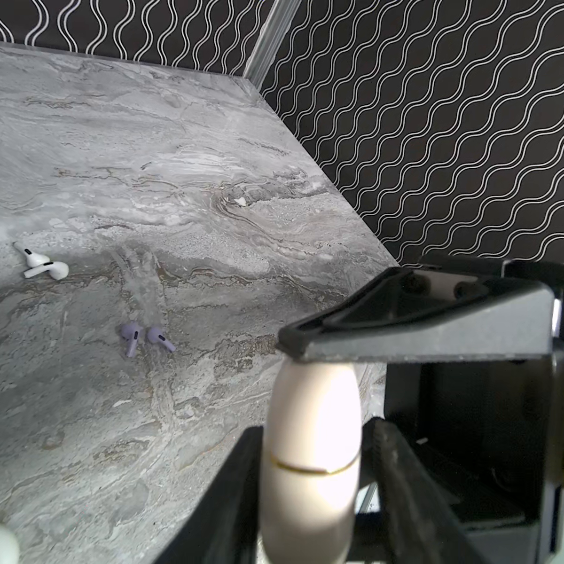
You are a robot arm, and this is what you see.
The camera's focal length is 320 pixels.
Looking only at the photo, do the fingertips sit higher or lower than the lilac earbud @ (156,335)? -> lower
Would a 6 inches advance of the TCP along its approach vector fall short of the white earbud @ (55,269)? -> yes
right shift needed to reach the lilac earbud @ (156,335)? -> no
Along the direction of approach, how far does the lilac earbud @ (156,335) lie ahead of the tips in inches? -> 8.1
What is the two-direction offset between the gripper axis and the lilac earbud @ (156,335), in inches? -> left by 6.8, down by 4.9
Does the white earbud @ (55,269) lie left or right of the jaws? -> left
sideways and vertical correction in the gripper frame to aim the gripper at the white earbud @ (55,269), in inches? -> left by 10.2, down by 2.2
